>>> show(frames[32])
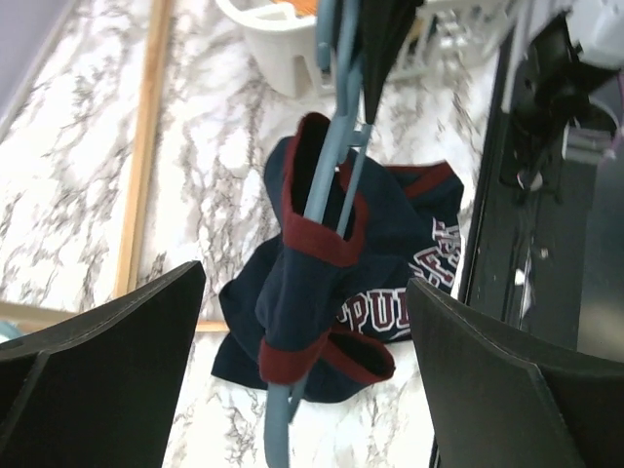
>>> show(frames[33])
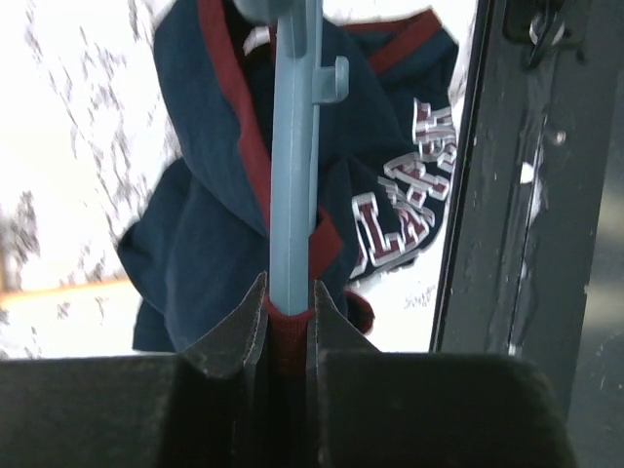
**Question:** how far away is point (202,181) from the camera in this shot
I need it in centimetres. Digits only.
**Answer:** 22.0

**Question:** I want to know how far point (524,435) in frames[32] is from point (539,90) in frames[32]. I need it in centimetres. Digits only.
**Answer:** 45.0

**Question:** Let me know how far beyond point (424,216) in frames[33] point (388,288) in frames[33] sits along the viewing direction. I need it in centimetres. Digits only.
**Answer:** 5.4

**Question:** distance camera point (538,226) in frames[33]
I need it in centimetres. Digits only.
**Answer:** 34.4

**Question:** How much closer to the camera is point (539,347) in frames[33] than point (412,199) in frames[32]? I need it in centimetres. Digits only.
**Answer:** 11.8

